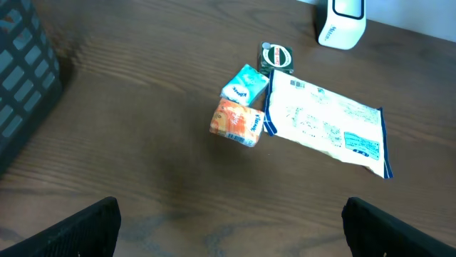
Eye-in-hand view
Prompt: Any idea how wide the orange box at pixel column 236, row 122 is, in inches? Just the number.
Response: 2.9

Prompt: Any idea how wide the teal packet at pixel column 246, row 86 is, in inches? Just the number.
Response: 1.9

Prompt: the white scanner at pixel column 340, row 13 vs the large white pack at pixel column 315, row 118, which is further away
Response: white scanner

